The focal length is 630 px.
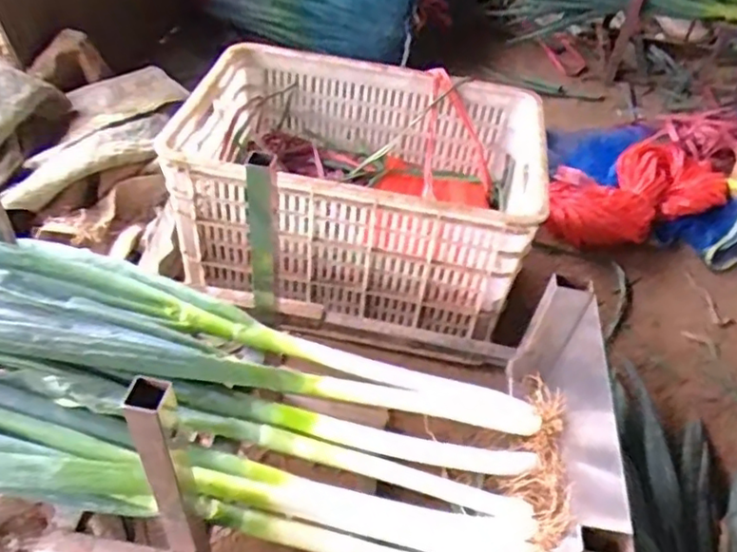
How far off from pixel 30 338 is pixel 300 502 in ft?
0.990

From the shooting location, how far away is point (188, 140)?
0.878 meters

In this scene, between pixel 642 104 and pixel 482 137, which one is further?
pixel 642 104

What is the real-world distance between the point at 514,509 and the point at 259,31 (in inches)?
55.14

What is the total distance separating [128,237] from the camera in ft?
3.573

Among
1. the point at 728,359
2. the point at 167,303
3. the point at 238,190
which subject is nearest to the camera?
the point at 167,303

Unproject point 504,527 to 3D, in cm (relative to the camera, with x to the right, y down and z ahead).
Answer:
(13.1, 24.3, 60.8)

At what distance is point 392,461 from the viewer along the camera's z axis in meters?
0.652

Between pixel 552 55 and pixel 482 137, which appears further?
pixel 552 55

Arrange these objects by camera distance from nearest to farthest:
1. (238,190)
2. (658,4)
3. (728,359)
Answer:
(238,190) → (728,359) → (658,4)

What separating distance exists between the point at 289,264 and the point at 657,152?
814mm

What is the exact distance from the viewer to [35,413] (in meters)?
0.594

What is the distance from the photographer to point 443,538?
60.5 cm

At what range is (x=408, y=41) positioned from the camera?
4.612 feet

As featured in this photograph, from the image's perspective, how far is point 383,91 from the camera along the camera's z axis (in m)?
1.020

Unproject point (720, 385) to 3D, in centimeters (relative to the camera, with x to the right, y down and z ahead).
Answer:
(55.6, 17.3, 99.7)

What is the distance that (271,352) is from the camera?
2.383 ft

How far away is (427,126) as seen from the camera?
1.050 m

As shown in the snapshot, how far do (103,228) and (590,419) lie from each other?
0.844 meters

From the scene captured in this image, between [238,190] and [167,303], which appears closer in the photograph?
[167,303]

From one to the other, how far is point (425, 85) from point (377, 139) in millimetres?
134

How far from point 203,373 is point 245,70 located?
56.4 centimetres

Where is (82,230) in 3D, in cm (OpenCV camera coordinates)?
(-47.9, -7.6, 104.9)
